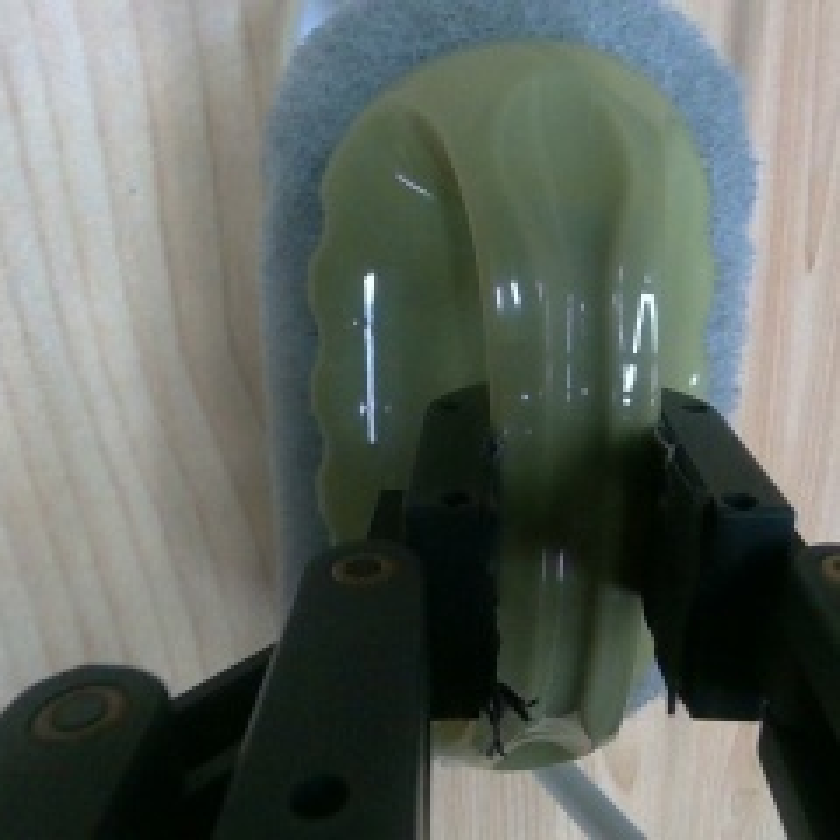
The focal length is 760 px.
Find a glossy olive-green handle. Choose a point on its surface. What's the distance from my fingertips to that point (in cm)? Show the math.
Where the fingertips would meet: at (549, 463), depth ≈ 11.2 cm
Glossy olive-green handle: at (512, 271), depth ≈ 9.0 cm
Ahead = object depth - fingertip depth = 9.0 - 11.2 = -2.2 cm
Right of the fingertips ≈ -0.6 cm
Down from the fingertips ≈ -2.4 cm
Straight-line distance = sqrt(ahead^2 + right^2 + down^2) = sqrt((-2.2)^2 + (-0.6)^2 + (-2.4)^2) = 3.3 cm
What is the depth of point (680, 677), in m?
0.082
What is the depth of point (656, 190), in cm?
9.1
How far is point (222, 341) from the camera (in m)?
0.144
